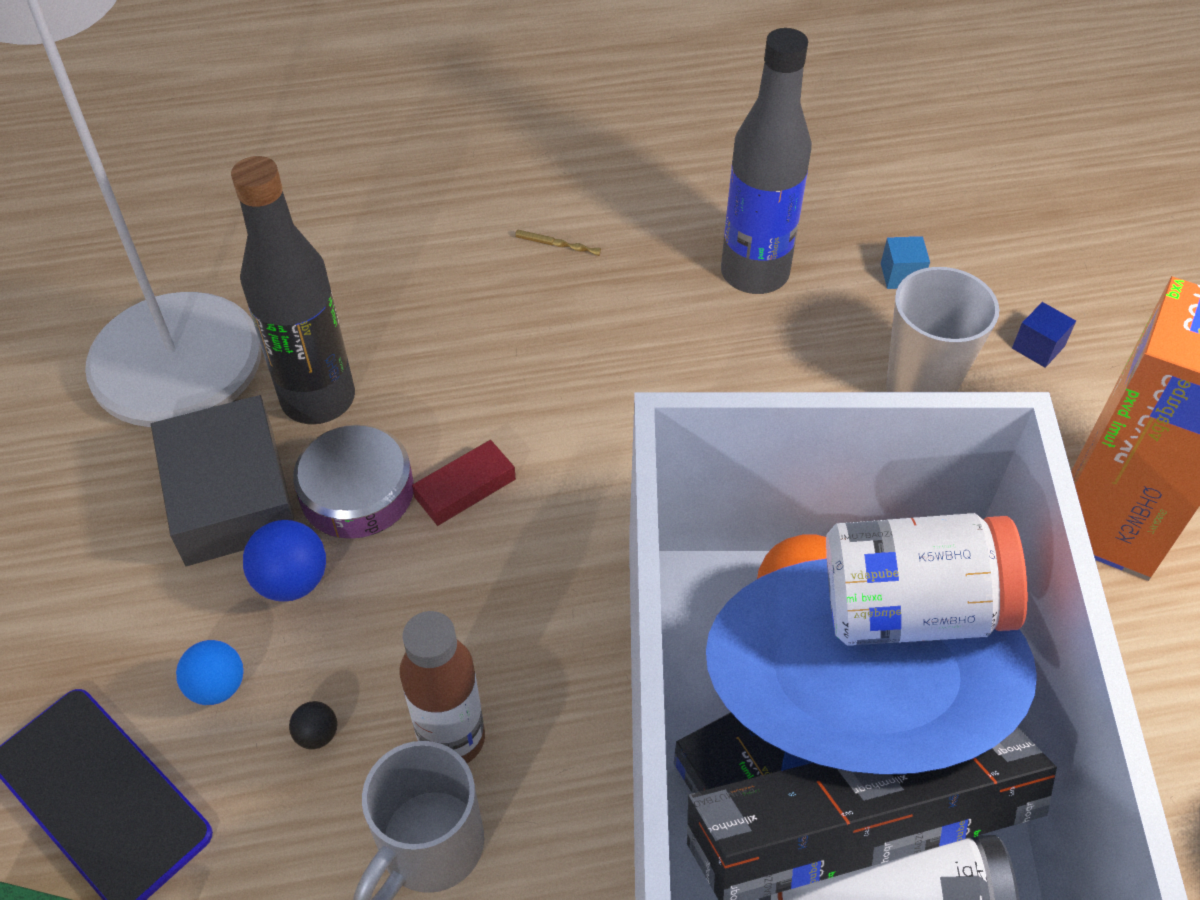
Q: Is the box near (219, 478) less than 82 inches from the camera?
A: Yep.
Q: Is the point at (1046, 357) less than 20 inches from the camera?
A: Nope.
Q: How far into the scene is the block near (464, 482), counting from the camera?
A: 37.0 inches.
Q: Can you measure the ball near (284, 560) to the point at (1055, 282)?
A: 26.8 inches.
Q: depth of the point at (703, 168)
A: 46.2 inches.
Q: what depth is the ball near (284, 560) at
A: 33.8 inches.
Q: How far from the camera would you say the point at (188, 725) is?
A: 33.2 inches.
